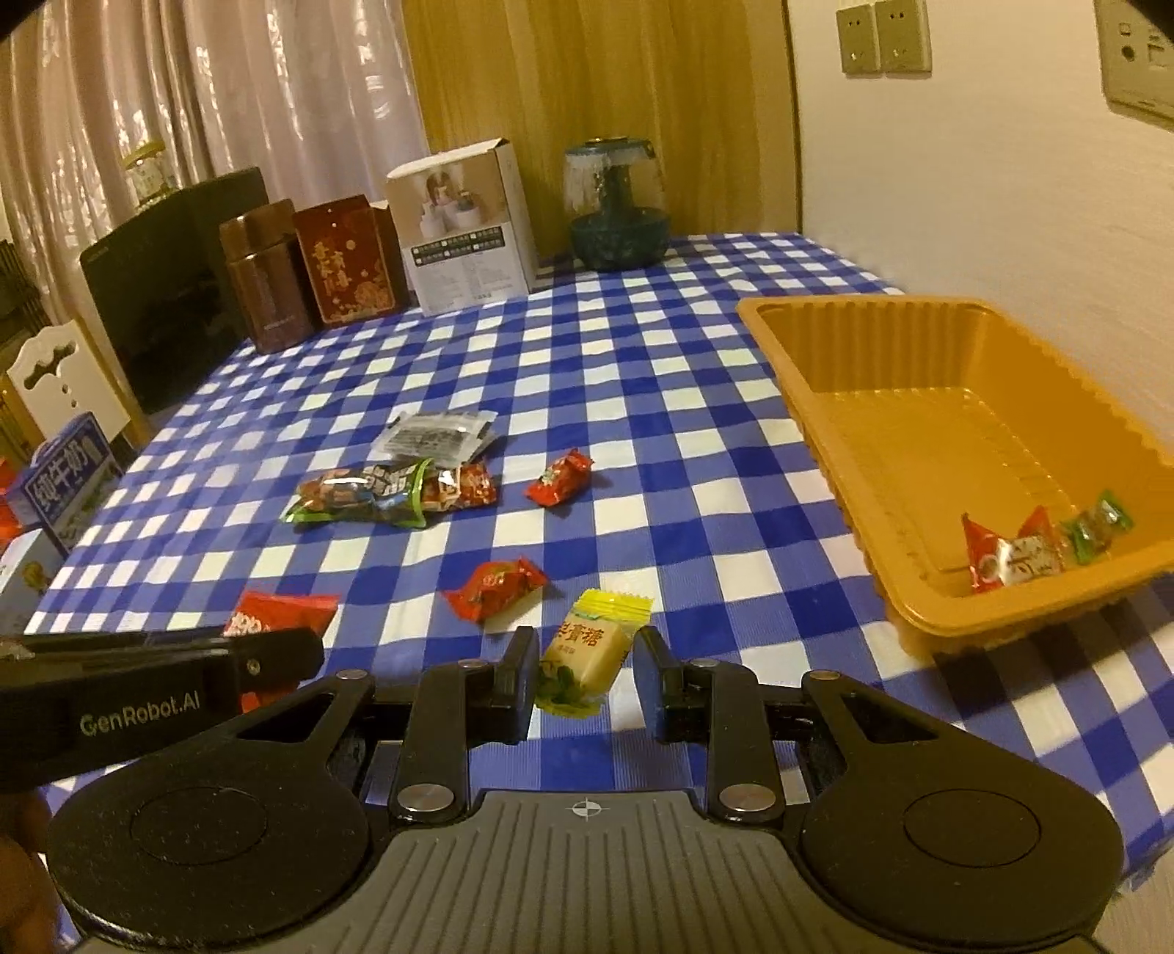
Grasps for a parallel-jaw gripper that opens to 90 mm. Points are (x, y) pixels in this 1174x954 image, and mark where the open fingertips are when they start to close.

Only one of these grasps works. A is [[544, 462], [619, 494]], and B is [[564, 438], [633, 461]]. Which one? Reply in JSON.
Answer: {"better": "A", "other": "misses"}

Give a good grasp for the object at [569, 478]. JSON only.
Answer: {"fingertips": [[531, 468], [608, 490]]}

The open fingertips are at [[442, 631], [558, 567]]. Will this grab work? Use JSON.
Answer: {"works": true}

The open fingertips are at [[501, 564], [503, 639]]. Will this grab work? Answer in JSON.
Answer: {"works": true}

